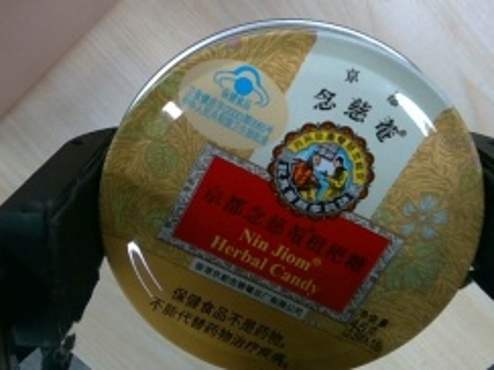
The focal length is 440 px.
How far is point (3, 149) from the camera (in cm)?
22.5
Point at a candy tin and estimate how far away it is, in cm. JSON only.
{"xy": [291, 190], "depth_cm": 6.8}
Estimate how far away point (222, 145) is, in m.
0.067
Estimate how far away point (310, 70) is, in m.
0.064
